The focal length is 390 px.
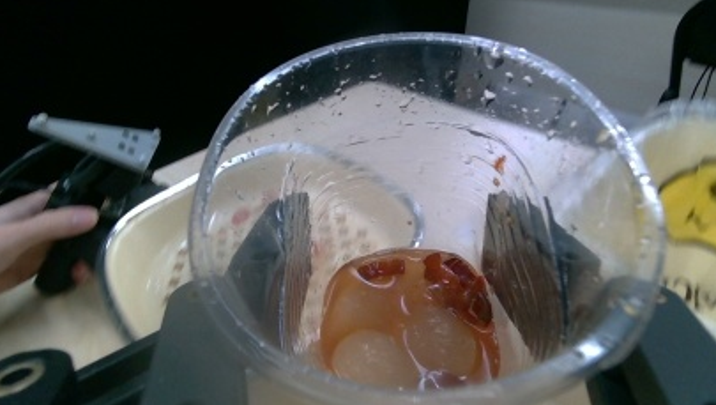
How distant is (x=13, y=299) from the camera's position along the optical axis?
35.1cm

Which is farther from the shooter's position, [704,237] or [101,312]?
[101,312]

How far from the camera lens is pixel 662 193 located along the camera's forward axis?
240mm

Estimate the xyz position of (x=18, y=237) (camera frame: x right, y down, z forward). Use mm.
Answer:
(-229, 24, 261)

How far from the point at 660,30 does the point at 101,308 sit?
64.57 inches

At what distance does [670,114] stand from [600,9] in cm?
143.4

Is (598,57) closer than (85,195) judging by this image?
No

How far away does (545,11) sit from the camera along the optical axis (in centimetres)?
145.5

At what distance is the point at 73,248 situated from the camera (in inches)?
11.69

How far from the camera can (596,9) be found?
1.33m

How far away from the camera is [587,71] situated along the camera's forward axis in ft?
4.86

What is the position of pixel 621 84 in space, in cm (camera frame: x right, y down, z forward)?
(98.6, -44.4, 141.0)

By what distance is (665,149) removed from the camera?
226mm

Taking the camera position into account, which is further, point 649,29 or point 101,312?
point 649,29

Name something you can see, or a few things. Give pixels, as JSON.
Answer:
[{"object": "cup", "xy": [423, 165]}]

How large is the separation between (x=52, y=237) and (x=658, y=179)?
0.41 meters

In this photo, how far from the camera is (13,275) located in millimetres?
307

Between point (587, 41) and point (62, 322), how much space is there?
5.593 feet
